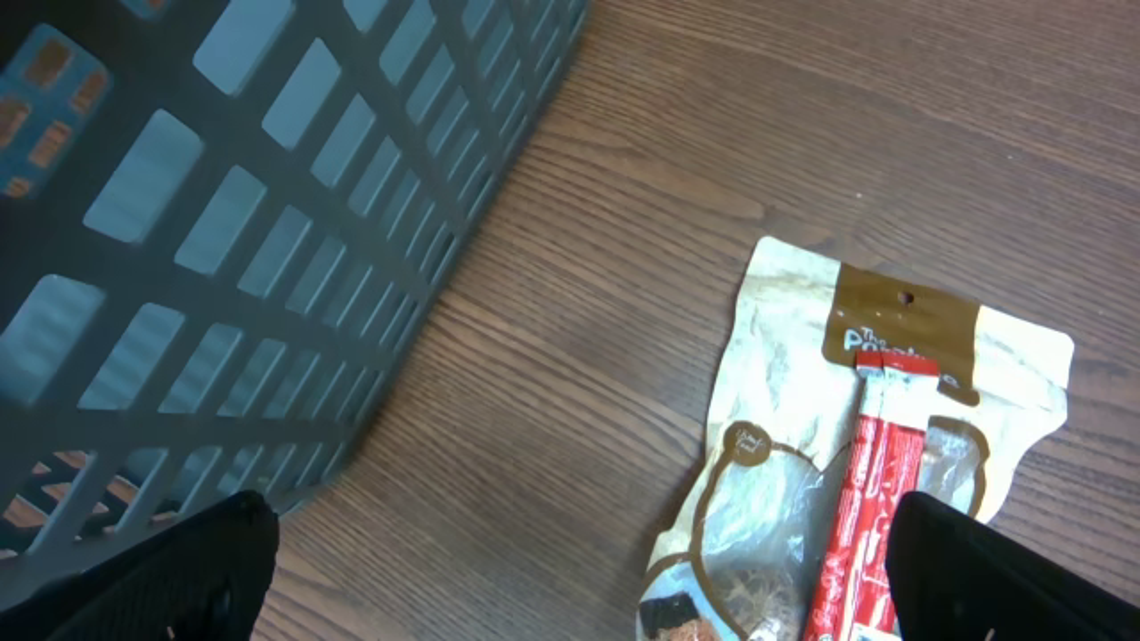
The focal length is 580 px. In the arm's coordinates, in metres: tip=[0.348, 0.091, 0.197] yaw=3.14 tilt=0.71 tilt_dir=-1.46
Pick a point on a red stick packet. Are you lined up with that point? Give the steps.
Red stick packet: at (852, 608)
Going straight down, the gripper lands at: (608, 491)
Offset right in the picture ≈ 0.100 m
Offset up in the picture ≈ -0.045 m
Picture right, in the arm's axes = (cos(yaw), sin(yaw)) = (cos(3.14), sin(3.14)) = (-1.000, 0.002)
Picture up, in the arm's axes = (-sin(yaw), cos(yaw)) = (-0.002, -1.000)
Move = offset right × picture right + offset up × picture up = 0.100 × (-1.000, 0.002) + (-0.045) × (-0.002, -1.000) = (-0.100, 0.045) m
New position = tip + move = (0.348, 0.091) + (-0.100, 0.045) = (0.248, 0.136) m
Length of the move = √((-0.100)² + 0.045²) = 0.110 m
Lined up (within 0.02 m)? 0.110 ≥ 0.02, so no
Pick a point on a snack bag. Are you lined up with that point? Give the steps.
Snack bag: at (825, 312)
Going straight down, the gripper lands at: (608, 491)
Offset right in the picture ≈ 0.110 m
Offset up in the picture ≈ 0.087 m
Picture right, in the arm's axes = (cos(yaw), sin(yaw)) = (cos(3.14), sin(3.14)) = (-1.000, 0.002)
Picture up, in the arm's axes = (-sin(yaw), cos(yaw)) = (-0.002, -1.000)
Move = offset right × picture right + offset up × picture up = 0.110 × (-1.000, 0.002) + 0.087 × (-0.002, -1.000) = (-0.110, -0.087) m
New position = tip + move = (0.348, 0.091) + (-0.110, -0.087) = (0.238, 0.004) m
Length of the move = √((-0.110)² + (-0.087)²) = 0.140 m
Lined up (within 0.02 m)? 0.140 ≥ 0.02, so no
